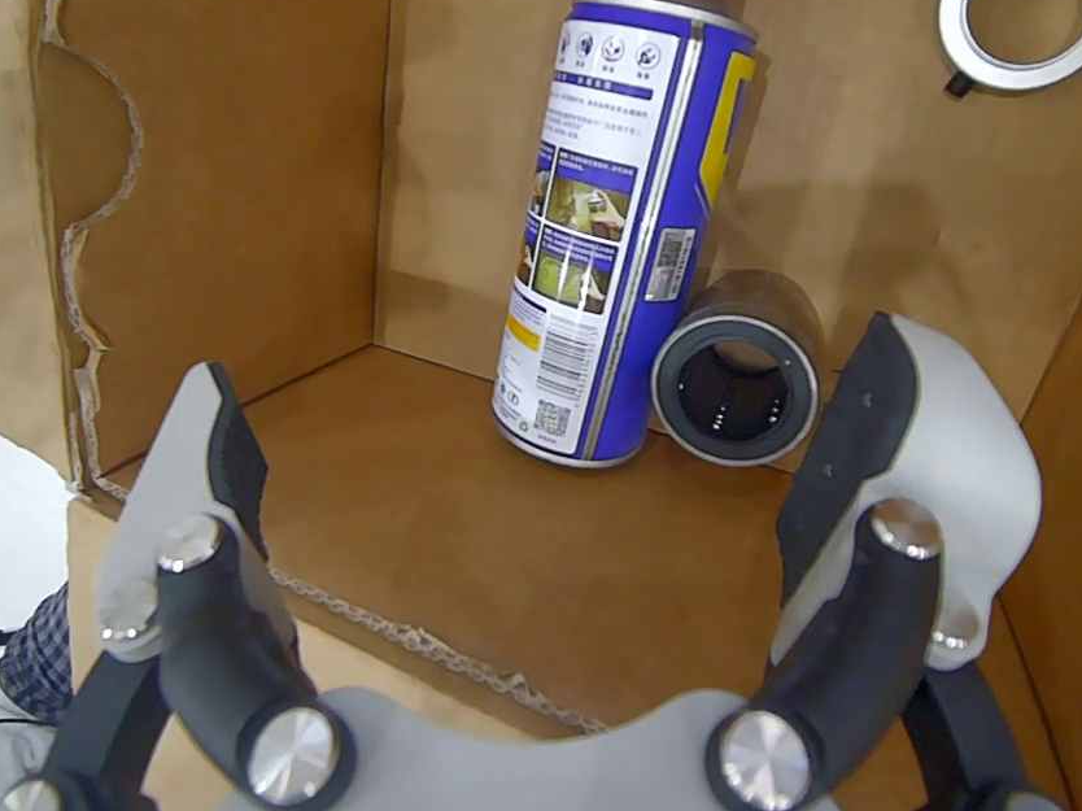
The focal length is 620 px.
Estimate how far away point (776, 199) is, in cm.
23.2
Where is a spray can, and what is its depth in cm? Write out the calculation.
Pixel: (627, 213)
Edges: (538, 151), (721, 190)
Size in the image = sqrt((721 - 538)^2 + (190 - 151)^2) = 187 px
True size ≈ 6.2 cm
Depth = focal length * true size / size in the image = 620 * 6.2 / 187 = 20.6 cm
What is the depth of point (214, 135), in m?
0.20
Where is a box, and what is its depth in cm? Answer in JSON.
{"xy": [200, 59], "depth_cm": 19.3}
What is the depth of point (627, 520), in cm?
21.6
